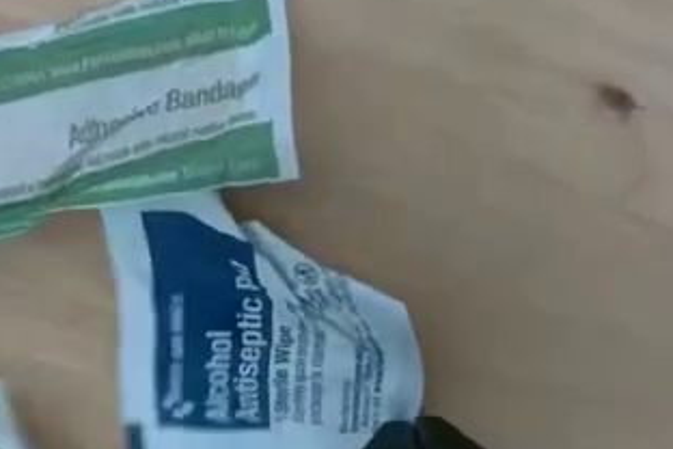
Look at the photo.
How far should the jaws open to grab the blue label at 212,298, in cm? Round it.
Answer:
2 cm
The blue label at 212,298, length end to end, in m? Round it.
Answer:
0.03 m
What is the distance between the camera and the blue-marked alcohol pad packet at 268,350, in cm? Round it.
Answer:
11 cm
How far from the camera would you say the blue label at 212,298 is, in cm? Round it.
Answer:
11 cm
